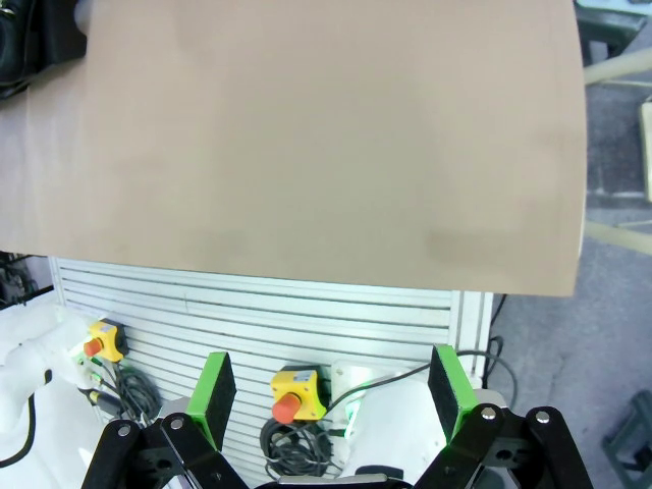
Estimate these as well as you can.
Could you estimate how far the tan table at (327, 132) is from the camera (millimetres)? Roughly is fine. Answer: 372 millimeters
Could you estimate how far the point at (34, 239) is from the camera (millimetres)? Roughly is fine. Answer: 608 millimeters
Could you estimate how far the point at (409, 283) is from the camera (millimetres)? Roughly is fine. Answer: 385 millimeters
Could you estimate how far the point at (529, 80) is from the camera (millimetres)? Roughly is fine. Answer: 294 millimeters
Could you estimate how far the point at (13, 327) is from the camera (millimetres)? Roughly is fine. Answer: 849 millimeters
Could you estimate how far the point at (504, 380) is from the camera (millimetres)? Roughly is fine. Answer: 1234 millimeters
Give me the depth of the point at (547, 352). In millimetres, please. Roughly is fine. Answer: 1174 millimeters
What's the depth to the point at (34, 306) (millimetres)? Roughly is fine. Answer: 930 millimeters
